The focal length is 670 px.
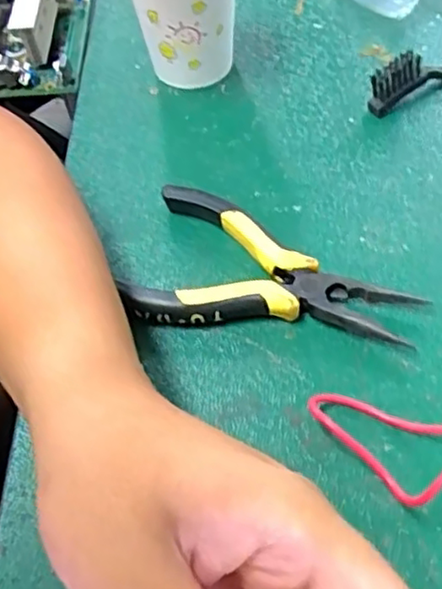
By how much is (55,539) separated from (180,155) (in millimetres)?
265

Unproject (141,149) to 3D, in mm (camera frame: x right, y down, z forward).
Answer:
(-48, -88, 412)

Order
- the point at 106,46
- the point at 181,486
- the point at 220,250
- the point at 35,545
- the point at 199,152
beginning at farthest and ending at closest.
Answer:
the point at 106,46, the point at 199,152, the point at 220,250, the point at 35,545, the point at 181,486

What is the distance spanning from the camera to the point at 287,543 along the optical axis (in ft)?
0.580

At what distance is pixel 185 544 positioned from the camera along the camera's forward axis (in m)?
0.187

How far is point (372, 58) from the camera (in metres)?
0.449

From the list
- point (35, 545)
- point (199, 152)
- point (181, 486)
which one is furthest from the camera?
point (199, 152)

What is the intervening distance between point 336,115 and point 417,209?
3.60 inches

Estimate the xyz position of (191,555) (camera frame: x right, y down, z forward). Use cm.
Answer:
(-0.8, 7.2, 18.6)

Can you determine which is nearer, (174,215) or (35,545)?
(35,545)

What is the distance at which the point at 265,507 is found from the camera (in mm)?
179

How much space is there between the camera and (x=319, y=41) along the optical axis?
0.467 m

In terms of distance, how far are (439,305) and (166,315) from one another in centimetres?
13.4

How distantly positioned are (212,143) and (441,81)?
151mm

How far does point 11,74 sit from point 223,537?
0.361 metres

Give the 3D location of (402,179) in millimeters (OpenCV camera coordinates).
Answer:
(105, -67, 383)

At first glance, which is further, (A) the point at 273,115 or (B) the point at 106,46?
(B) the point at 106,46

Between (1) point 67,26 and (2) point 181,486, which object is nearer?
(2) point 181,486

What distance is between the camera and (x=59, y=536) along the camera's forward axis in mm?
192

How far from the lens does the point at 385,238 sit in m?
0.357

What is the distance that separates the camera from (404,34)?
0.462 m

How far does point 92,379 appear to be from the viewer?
0.222 metres

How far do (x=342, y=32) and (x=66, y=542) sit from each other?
0.399 metres
